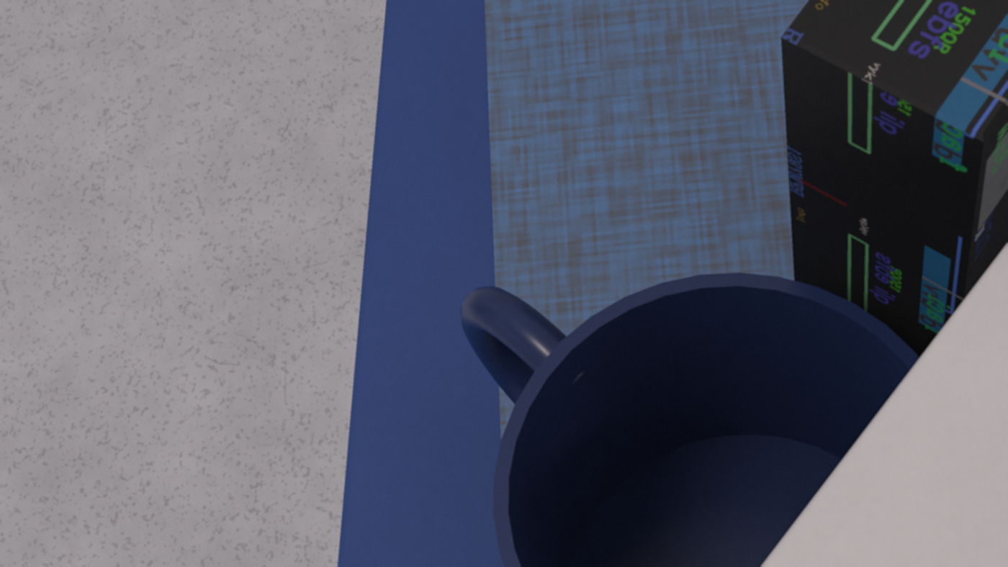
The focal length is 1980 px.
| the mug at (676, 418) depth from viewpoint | 46 cm |
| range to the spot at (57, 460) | 132 cm |
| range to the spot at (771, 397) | 45 cm |
